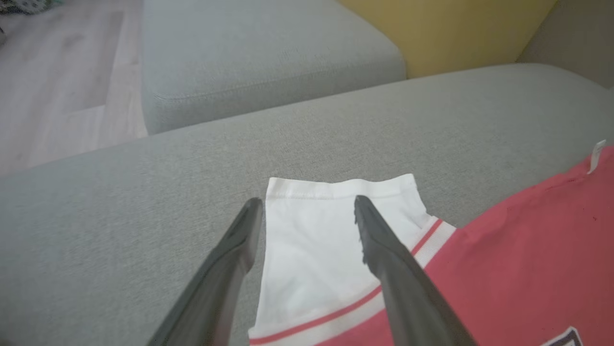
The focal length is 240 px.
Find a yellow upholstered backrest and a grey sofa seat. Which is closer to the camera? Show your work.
Yellow upholstered backrest: pixel (453, 35), depth ≈ 47.6 cm
Grey sofa seat: pixel (243, 56), depth ≈ 42.9 cm
Comparison: 42.9 < 47.6
Closer to the camera: grey sofa seat
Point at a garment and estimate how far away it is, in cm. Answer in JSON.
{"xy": [320, 304], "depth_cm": 15.4}
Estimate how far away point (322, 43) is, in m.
0.474
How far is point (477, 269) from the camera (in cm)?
17.4
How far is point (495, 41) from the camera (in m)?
0.500
